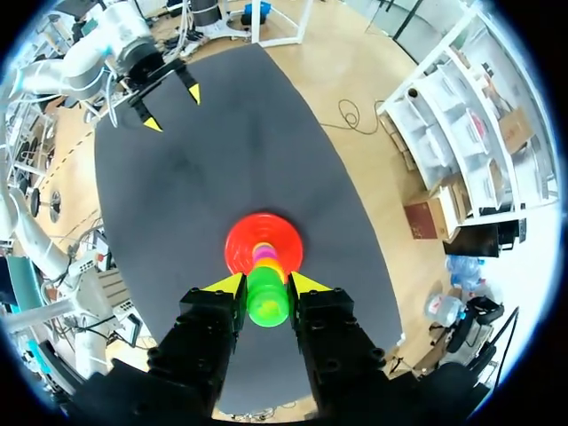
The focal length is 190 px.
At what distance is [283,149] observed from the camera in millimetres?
438

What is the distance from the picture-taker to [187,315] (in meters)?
0.073

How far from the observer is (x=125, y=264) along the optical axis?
0.382 meters

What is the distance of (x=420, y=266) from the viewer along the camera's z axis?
123.9 cm

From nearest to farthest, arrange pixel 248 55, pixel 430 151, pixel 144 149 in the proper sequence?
pixel 144 149 < pixel 248 55 < pixel 430 151

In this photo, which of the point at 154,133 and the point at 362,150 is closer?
the point at 154,133

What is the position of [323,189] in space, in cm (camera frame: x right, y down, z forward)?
(11.8, -4.3, 43.5)

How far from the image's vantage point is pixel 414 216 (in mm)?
1172

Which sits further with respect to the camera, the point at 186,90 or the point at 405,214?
the point at 405,214

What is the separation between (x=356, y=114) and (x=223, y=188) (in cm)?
139.1

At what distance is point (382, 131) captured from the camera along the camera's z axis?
131.1cm

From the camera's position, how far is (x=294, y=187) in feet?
1.413

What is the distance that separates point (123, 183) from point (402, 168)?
177.5cm

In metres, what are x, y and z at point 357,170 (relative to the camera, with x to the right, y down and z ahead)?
(0.607, -0.268, 1.258)

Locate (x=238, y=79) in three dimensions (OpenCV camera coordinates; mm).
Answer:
(-104, -376, 451)

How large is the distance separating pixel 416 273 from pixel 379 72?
2.080 m

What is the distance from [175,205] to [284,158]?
0.938 feet

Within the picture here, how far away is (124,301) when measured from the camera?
475mm

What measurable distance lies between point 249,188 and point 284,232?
12.7 cm

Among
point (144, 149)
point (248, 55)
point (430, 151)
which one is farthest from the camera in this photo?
point (430, 151)

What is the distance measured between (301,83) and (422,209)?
1363 millimetres

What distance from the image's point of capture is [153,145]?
0.418 m

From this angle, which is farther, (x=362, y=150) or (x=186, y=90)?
(x=362, y=150)
